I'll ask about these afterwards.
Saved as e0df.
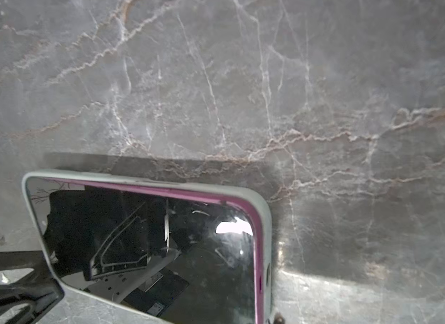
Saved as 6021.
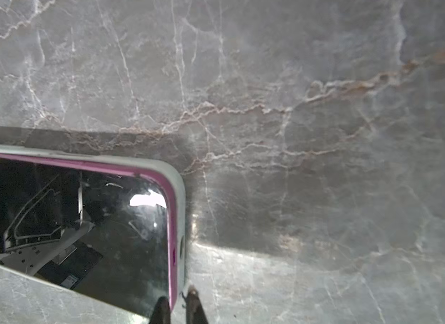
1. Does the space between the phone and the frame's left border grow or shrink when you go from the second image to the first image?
Grow.
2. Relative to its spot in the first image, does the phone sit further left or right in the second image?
Left.
